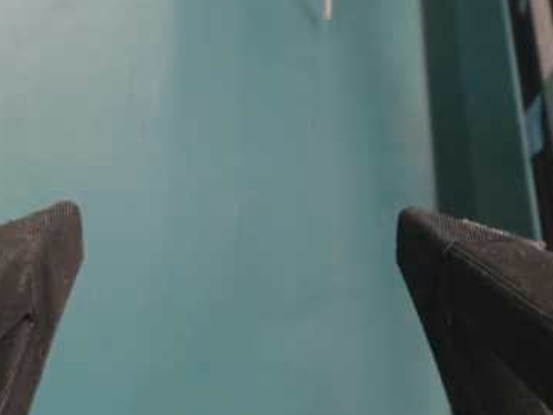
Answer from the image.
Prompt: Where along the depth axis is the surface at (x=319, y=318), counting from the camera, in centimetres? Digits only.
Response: 29.9

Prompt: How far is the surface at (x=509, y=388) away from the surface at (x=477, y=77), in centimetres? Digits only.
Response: 23.6

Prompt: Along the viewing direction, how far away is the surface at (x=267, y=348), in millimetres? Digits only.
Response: 291

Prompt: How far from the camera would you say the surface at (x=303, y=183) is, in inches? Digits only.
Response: 12.7

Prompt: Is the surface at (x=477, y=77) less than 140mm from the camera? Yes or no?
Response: no

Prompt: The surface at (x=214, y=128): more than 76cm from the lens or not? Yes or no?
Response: no

